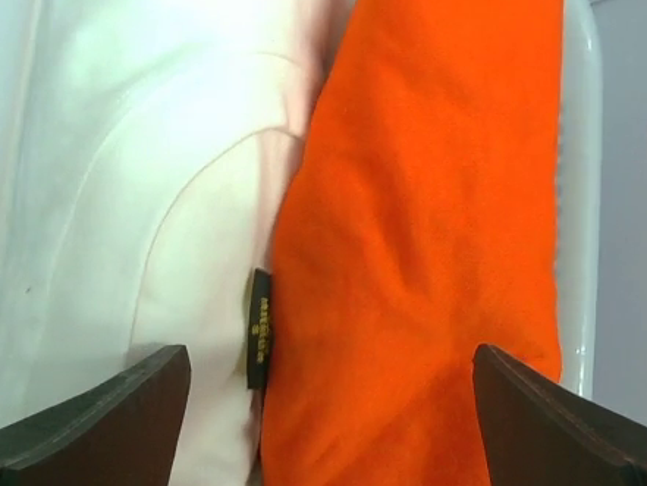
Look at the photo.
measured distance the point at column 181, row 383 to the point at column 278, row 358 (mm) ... 58
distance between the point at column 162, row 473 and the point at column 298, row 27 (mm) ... 148
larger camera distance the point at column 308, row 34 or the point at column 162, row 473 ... point at column 308, row 34
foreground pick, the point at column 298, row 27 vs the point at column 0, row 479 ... point at column 0, row 479
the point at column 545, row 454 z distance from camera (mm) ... 97
